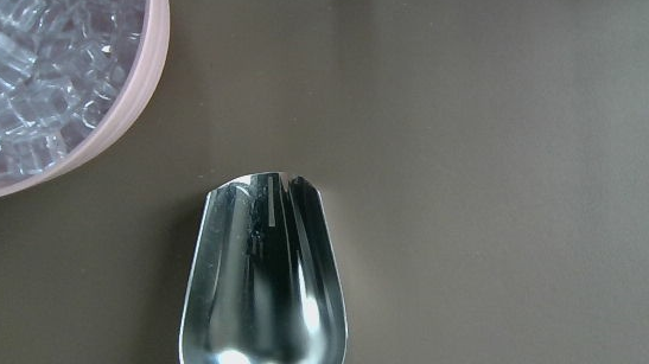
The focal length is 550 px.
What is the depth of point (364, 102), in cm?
35.1
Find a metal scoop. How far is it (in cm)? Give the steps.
Position in the image: (262, 299)
Edge pixels: (183, 315), (345, 315)
Span in pixels = 345 − 183 = 162 px
True span ≈ 9.5 cm
Distance from the camera = focal length × true span ÷ span in pixels = 550 × 9.5 ÷ 162 = 32.3 cm
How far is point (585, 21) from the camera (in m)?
0.345
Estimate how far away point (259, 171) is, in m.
0.353
